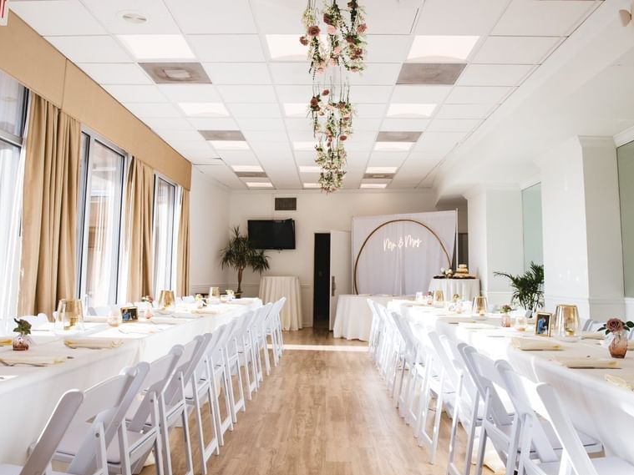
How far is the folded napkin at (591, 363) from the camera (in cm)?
209.2
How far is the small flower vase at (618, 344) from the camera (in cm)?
232.4
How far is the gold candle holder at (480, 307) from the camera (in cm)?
460.9
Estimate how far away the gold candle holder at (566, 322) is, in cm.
306.2
